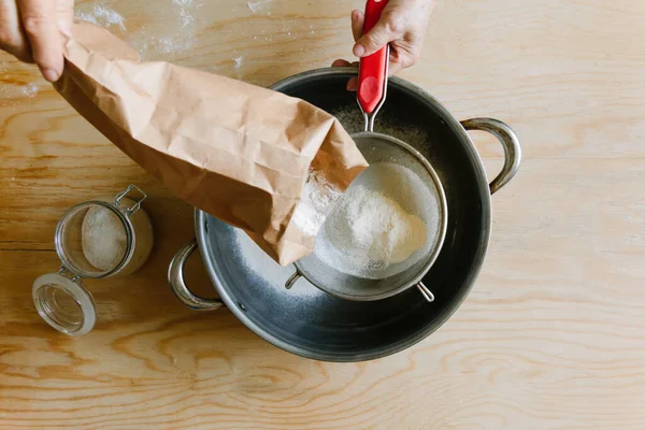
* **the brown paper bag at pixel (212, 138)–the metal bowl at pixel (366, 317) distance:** 0.32 meters
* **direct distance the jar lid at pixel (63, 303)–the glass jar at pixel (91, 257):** 0.08 meters
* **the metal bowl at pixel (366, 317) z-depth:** 0.94 meters
